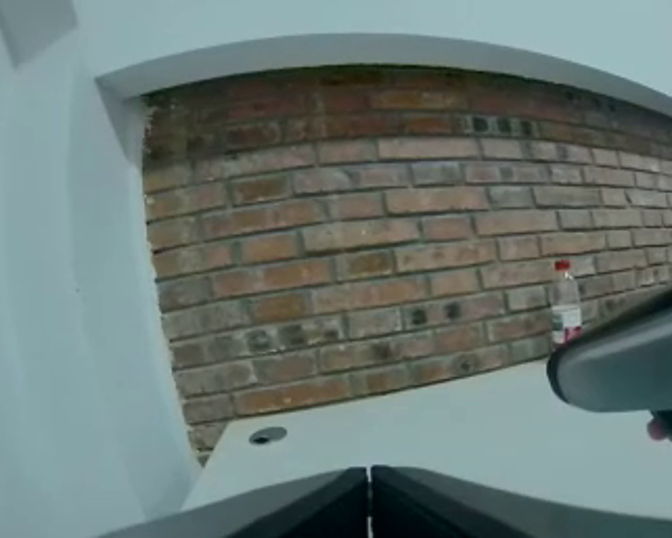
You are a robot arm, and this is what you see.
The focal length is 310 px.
the spot at pixel (x=168, y=361) or the spot at pixel (x=354, y=457) in front:
The spot at pixel (x=354, y=457).
measured distance the spot at pixel (x=526, y=329) to the spot at pixel (x=486, y=321):
4.3 in.
the spot at pixel (x=206, y=390) distance to camera:
22.1 in.
depth at the spot at pixel (x=574, y=266):
25.6 in.
camera proximity the spot at pixel (x=248, y=32) vs the spot at pixel (x=526, y=329):
The spot at pixel (x=248, y=32).
measured distance the spot at pixel (x=248, y=32) to the spot at pixel (x=574, y=266):
32.7 in.
distance the spot at pixel (x=206, y=390) to the spot at pixel (x=354, y=457):
13.1 in.
